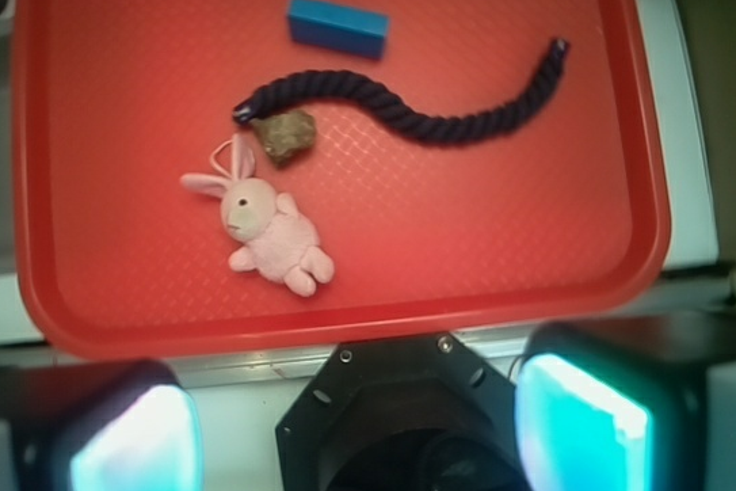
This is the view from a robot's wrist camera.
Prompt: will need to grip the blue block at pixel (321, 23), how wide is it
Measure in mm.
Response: 26 millimeters.

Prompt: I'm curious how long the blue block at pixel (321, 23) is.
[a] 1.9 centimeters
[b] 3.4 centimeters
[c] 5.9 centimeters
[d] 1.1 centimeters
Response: c

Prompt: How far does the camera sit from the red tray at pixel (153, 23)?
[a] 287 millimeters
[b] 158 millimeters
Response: a

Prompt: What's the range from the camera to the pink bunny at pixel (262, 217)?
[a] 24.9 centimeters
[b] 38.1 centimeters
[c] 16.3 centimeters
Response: a

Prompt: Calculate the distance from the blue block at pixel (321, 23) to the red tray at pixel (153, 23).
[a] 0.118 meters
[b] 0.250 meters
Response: a

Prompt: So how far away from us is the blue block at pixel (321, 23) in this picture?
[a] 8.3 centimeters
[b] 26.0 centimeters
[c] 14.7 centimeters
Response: b

